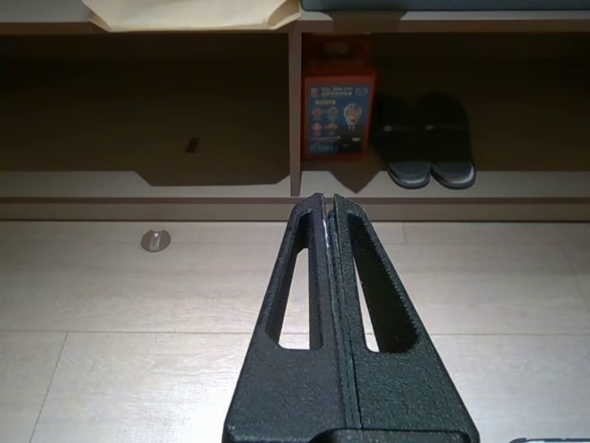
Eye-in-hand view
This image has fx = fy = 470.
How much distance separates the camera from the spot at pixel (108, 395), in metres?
Roughly 0.741 m.
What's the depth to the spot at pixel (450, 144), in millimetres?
The depth is 965 mm.
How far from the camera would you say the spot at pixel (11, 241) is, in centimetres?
93.6 cm.
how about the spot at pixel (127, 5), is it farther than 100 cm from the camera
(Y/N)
N.
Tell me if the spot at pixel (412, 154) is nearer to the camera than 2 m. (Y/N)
Y.
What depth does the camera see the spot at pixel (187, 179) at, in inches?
That's 37.2 in.
